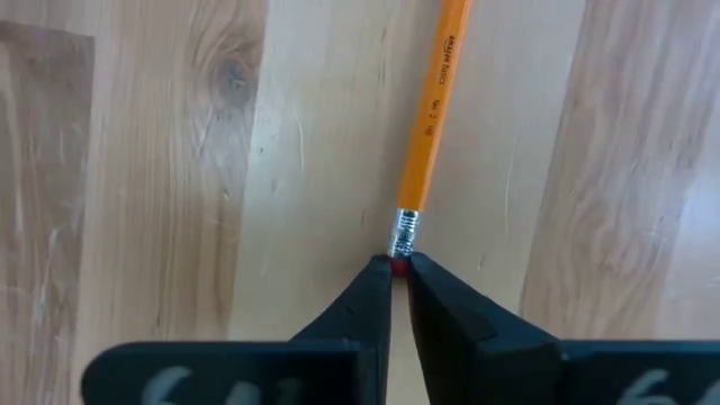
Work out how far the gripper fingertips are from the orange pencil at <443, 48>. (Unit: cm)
roughly 6.3 cm
